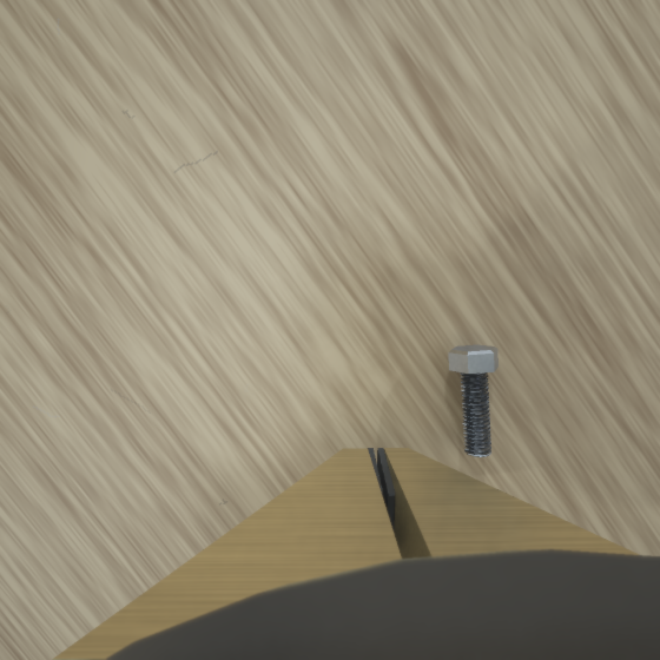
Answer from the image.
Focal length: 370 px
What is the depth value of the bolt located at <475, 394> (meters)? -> It's about 0.082 meters away.
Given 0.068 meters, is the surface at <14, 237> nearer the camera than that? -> Nope.
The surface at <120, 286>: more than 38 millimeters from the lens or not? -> Yep.
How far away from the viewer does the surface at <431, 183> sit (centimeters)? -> It's roughly 8.4 centimeters from the lens.
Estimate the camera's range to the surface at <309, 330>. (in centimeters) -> Roughly 8.8 centimeters from the viewpoint.
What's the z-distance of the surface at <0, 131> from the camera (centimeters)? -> It's roughly 8.7 centimeters from the lens.
